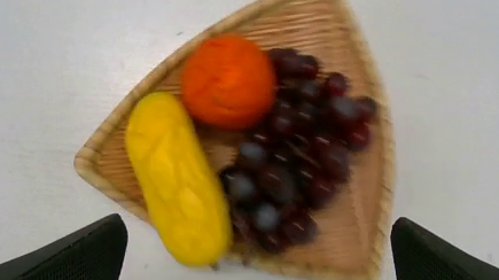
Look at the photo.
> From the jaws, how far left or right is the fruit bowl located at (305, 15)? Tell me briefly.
0.027 m to the right.
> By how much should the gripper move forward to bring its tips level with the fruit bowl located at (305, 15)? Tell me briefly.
Looks like 0.236 m.
